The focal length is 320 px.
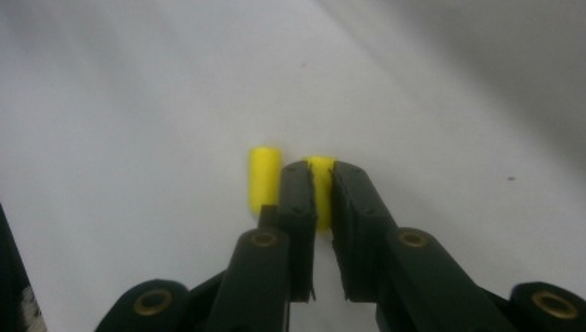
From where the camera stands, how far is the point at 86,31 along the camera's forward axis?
0.167m

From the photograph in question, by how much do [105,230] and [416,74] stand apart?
5.86 inches

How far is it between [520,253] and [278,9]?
0.146 metres

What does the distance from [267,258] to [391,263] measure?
2.5 centimetres

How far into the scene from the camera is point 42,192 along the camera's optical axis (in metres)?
0.144

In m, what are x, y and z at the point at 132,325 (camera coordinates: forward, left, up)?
(0.049, 0.025, -0.025)

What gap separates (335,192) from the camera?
91mm

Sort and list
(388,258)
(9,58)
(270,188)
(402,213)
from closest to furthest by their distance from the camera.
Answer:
(388,258)
(270,188)
(402,213)
(9,58)

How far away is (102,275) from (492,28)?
0.642 feet

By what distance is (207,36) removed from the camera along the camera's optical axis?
0.157m

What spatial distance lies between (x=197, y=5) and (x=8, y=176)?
0.401 ft

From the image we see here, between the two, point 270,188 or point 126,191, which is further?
point 126,191

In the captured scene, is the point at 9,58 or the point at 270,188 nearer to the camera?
the point at 270,188

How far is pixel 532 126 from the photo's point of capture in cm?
12.6

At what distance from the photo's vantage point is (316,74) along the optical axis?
0.144m

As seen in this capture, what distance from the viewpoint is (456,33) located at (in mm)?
141

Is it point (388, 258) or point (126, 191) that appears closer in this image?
point (388, 258)

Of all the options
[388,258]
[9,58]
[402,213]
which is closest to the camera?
[388,258]

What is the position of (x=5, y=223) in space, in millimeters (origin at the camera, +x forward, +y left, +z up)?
(141, 127, -26)

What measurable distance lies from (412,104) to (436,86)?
0.013m

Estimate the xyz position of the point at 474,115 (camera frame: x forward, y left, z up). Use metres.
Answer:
(0.130, -0.074, 0.020)

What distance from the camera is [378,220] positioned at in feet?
0.236

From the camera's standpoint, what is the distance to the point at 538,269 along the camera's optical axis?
112 millimetres
